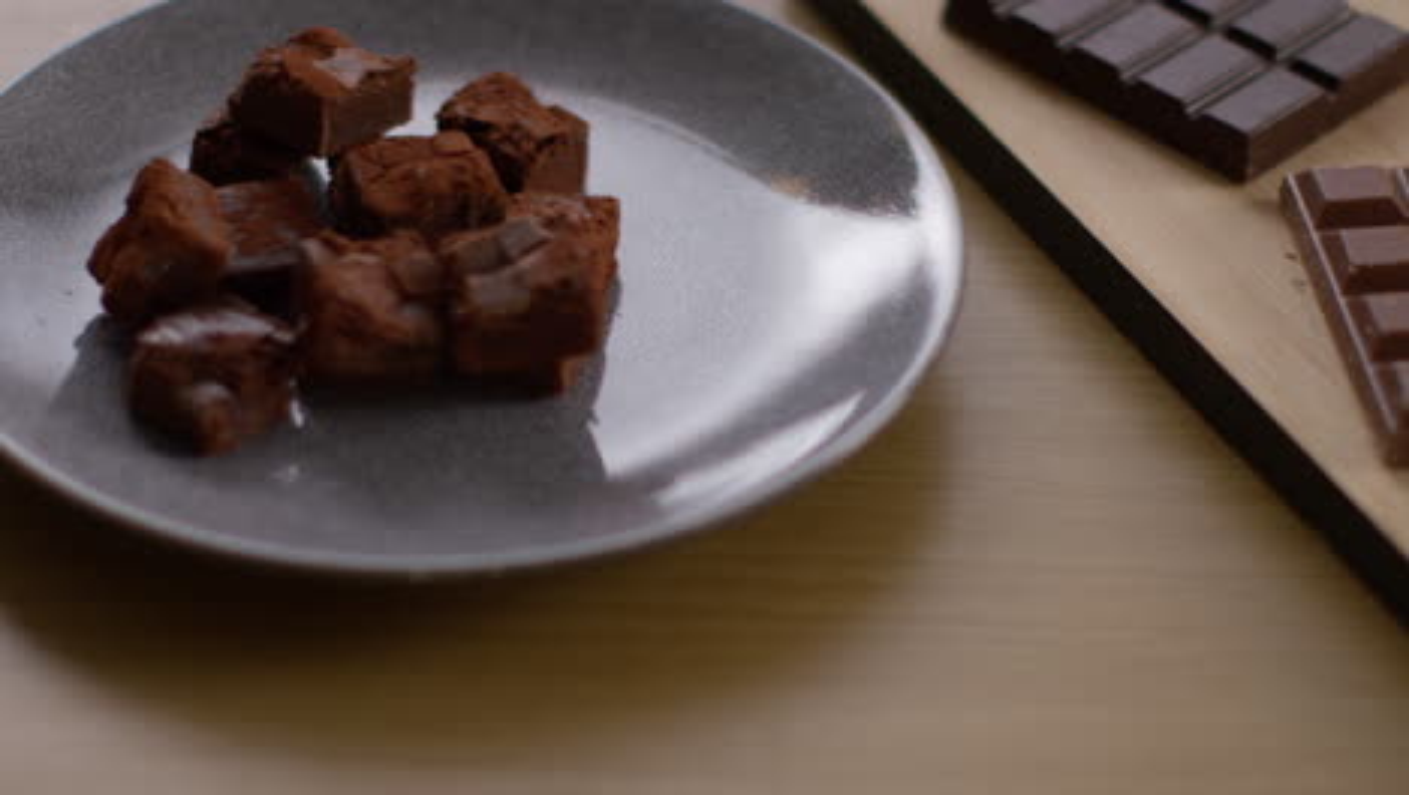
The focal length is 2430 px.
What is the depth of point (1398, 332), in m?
0.528
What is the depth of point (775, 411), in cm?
50.8
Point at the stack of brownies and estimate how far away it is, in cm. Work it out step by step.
Location: (353, 245)
Edges: (106, 293), (612, 203)
Size in the image = √((612 - 106)² + (293 - 203)²) = 514 px
Actual size ≈ 10.8 cm
Distance from the camera = focal length · actual size / size in the image = 2430 · 10.8 / 514 = 51.1 cm
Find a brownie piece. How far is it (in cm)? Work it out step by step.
Location: (323, 94)
Edges: (230, 100), (413, 88)
Size in the image = √((413 - 230)² + (100 - 88)²) = 183 px
Actual size ≈ 4.1 cm
Distance from the camera = focal length · actual size / size in the image = 2430 · 4.1 / 183 = 54.4 cm
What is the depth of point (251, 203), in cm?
52.5
